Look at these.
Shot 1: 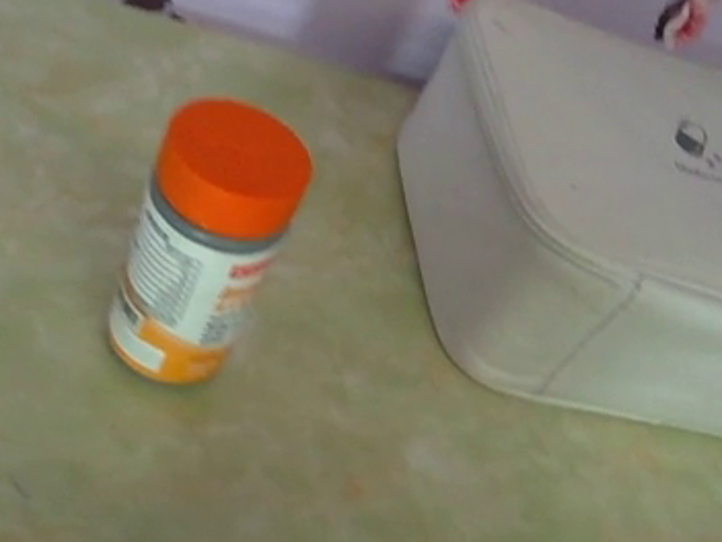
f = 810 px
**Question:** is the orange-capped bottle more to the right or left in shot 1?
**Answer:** left

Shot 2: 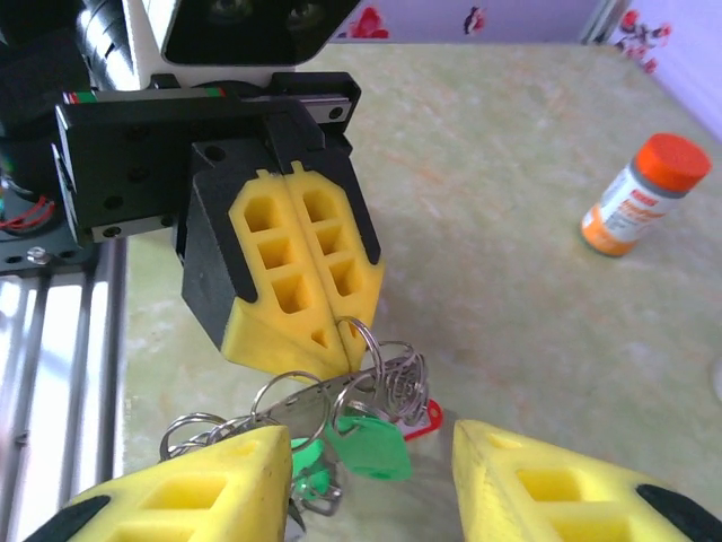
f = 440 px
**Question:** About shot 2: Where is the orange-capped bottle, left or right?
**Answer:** right

